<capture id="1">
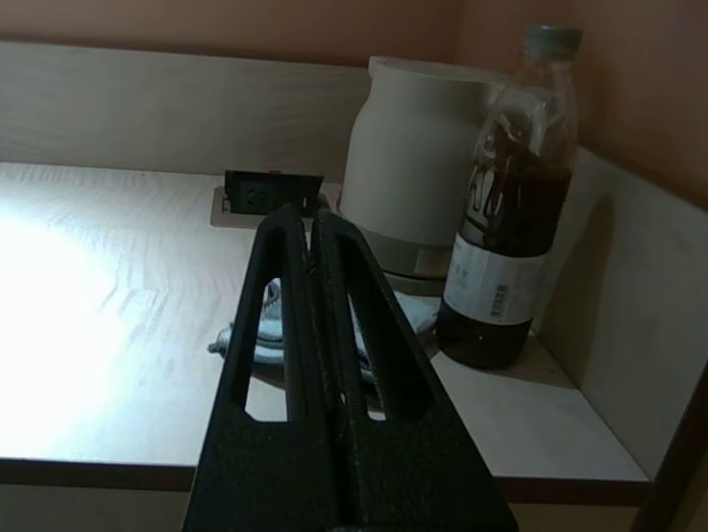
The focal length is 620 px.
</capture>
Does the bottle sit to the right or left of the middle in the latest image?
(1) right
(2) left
1
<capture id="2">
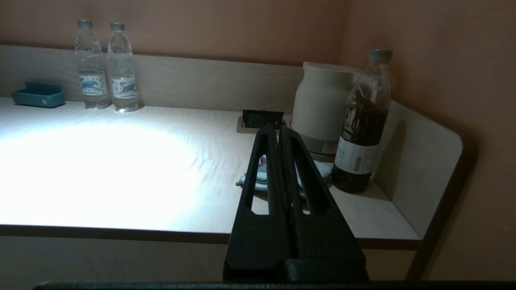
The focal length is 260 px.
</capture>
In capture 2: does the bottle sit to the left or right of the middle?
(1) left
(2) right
2
